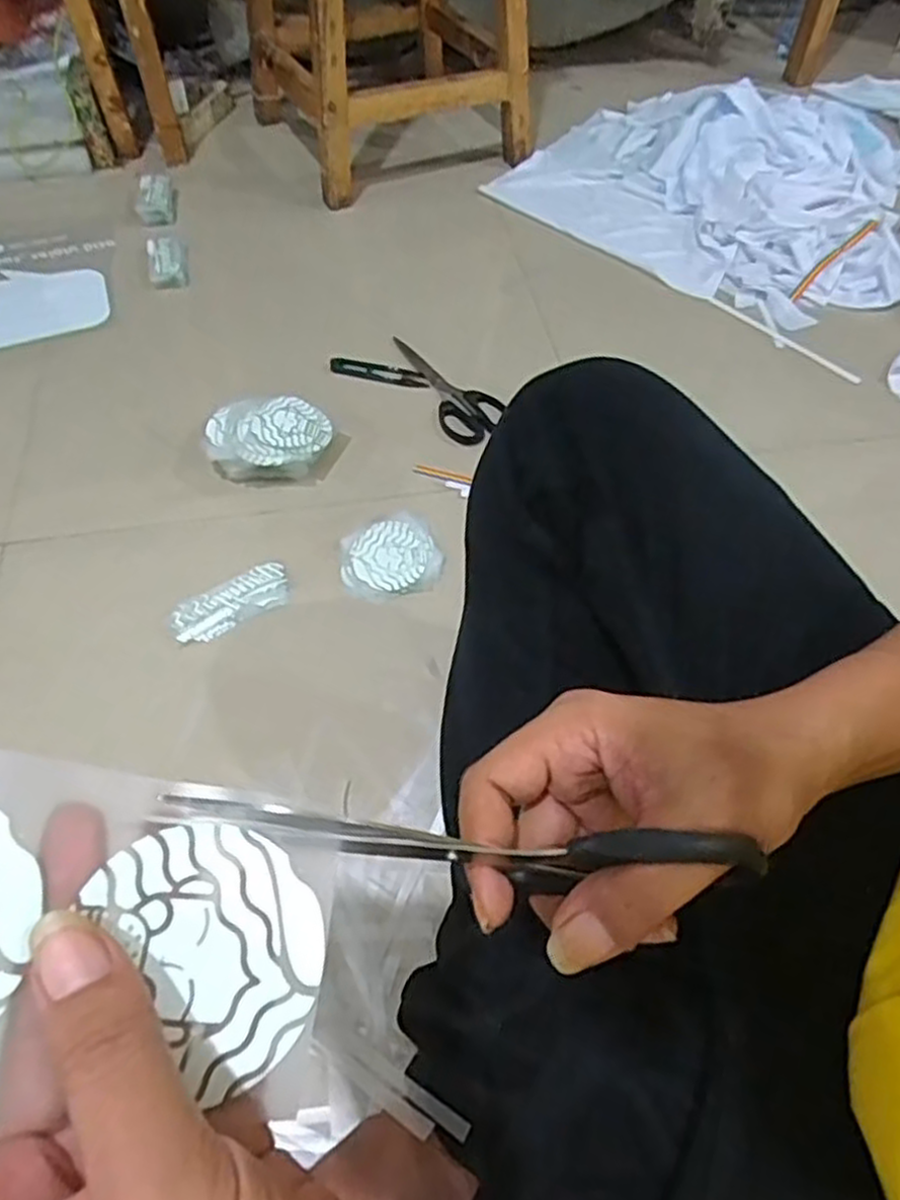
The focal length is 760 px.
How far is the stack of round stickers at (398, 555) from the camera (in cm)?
72.7
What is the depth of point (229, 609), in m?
0.692
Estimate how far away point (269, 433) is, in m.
0.760
